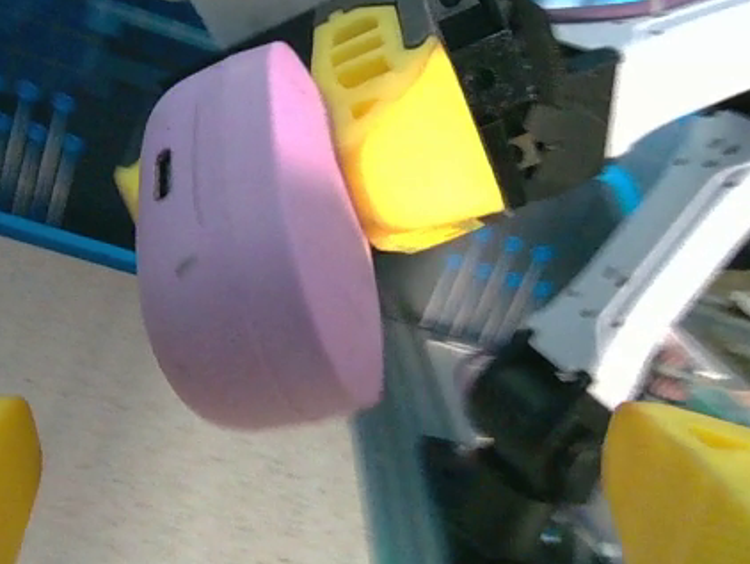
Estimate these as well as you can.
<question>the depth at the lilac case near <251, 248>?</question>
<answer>8.4 centimeters</answer>
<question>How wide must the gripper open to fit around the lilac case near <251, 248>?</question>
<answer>3.3 centimeters</answer>
